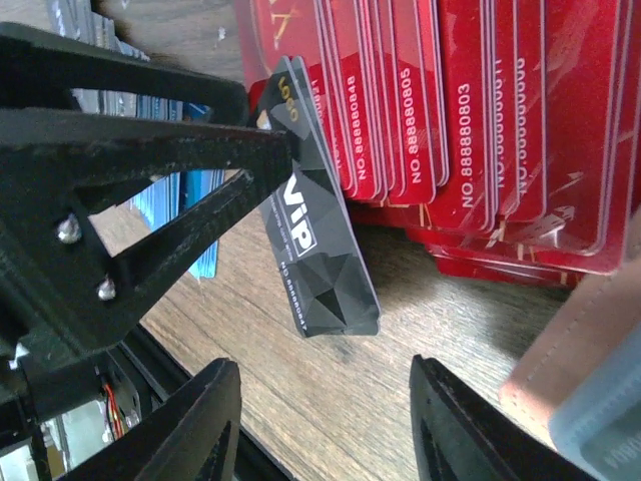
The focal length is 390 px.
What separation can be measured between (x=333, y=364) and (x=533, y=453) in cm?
10.3

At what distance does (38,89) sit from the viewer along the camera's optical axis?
0.394 feet

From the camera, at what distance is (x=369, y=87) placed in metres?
0.100

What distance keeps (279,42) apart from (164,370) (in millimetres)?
257

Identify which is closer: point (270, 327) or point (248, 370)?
point (270, 327)

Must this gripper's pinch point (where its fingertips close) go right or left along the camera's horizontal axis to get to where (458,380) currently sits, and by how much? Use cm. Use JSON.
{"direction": "right", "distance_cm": 2.7}

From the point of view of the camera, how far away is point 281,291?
0.544 feet

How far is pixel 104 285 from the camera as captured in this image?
0.338ft

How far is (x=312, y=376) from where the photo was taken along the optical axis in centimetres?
16.3

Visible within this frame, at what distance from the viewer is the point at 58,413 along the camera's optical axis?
34.1 cm

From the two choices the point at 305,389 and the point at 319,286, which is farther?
the point at 305,389

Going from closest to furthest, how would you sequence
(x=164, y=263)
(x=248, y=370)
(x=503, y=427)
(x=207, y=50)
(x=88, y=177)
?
(x=503, y=427) → (x=88, y=177) → (x=164, y=263) → (x=207, y=50) → (x=248, y=370)

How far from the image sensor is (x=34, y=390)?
0.323 metres

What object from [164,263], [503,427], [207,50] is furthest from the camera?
[207,50]

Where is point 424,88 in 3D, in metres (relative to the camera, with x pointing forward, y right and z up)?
(0.090, 0.024, 0.035)

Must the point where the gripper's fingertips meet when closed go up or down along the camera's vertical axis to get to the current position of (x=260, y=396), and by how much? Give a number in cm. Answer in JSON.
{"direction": "down", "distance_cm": 4.4}

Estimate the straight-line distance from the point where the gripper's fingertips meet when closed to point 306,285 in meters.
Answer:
0.043

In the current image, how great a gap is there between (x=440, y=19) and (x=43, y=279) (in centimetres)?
10.6

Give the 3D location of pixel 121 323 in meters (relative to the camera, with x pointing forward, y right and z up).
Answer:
(0.109, -0.055, -0.023)

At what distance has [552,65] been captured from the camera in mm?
72

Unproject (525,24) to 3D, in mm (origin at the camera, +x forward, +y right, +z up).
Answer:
(74, 40, 41)

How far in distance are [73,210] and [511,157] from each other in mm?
98

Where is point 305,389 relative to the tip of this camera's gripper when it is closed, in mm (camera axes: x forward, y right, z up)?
(73, -7, -30)

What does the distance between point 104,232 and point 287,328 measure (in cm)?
22.4

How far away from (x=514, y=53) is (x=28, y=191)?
0.330ft

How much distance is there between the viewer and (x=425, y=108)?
91 mm

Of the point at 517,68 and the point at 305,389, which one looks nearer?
the point at 517,68
